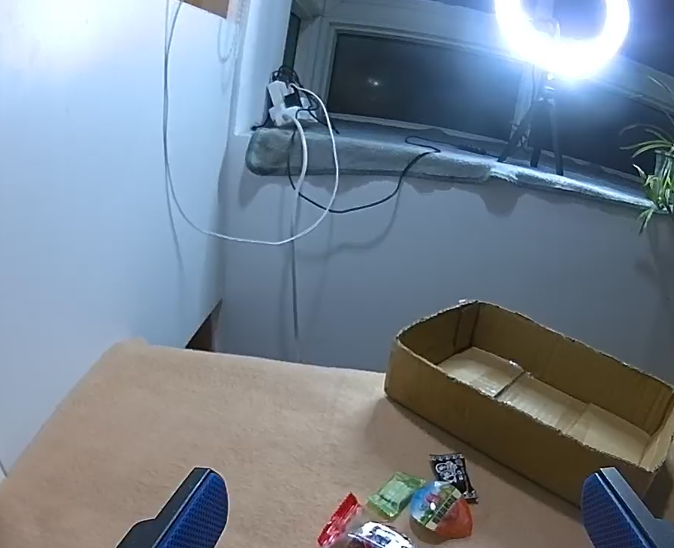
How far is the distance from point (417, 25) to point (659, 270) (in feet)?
3.471

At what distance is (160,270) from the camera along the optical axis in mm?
608

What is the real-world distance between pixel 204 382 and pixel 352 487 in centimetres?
18.5

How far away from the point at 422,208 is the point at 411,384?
46.9 centimetres

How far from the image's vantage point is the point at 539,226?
2.575 feet

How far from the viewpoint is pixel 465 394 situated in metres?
0.348

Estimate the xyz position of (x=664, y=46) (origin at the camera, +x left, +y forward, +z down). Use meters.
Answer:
(-1.128, 1.224, -0.897)

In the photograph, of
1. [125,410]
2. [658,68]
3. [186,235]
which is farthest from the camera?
[658,68]

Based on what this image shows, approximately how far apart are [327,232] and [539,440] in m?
0.591

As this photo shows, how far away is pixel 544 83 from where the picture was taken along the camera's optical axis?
78.4cm

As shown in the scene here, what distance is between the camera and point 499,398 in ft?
1.421

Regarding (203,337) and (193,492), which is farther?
(203,337)

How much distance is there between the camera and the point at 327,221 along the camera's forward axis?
0.831m

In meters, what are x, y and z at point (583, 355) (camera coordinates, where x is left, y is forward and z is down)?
(-0.259, 0.432, 0.082)

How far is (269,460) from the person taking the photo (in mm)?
338

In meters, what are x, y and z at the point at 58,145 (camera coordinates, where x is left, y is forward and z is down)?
(0.247, 0.344, -0.120)

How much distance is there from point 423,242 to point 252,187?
32.4 centimetres

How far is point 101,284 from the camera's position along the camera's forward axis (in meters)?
0.454

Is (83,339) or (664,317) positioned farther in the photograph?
(664,317)

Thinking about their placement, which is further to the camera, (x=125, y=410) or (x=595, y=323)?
(x=595, y=323)

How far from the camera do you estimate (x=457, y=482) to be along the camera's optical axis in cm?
31.7

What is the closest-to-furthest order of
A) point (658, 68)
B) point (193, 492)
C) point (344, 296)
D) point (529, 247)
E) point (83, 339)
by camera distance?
1. point (193, 492)
2. point (83, 339)
3. point (529, 247)
4. point (344, 296)
5. point (658, 68)

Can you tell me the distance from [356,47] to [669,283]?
1190 mm
